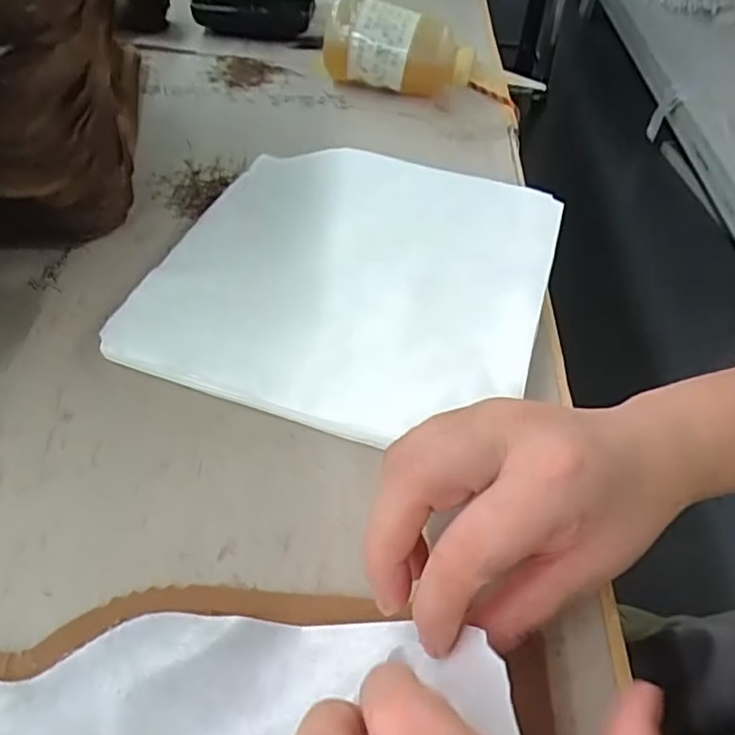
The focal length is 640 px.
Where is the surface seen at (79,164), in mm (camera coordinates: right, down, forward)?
(-153, -108, 338)

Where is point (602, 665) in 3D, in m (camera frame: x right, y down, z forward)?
(0.091, 0.115, 0.244)

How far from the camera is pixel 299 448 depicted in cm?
30.2

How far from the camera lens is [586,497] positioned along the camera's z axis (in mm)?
203

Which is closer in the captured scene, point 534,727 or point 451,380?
point 534,727

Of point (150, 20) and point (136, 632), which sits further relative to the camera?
point (150, 20)

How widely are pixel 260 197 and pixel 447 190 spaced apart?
12.3 centimetres

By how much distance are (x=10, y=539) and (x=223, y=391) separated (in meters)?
0.108

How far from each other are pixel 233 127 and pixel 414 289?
215mm

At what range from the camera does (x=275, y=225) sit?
38.3 centimetres

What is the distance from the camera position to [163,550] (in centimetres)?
26.5

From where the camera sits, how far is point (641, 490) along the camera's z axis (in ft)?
0.728

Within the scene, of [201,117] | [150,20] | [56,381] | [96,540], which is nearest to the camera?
[96,540]

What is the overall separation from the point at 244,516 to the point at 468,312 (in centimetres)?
16.7

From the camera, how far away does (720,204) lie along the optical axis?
1.751m

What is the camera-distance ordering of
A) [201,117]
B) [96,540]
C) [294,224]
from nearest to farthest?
[96,540]
[294,224]
[201,117]

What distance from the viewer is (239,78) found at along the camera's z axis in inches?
20.44

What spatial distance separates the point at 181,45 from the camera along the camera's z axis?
559 mm

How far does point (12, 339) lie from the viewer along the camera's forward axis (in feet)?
1.080

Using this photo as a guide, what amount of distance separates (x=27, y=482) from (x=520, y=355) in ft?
0.799

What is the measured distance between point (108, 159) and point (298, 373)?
0.181 meters

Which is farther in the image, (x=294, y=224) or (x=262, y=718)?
(x=294, y=224)

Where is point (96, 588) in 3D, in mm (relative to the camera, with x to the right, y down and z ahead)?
(-108, 88, 252)
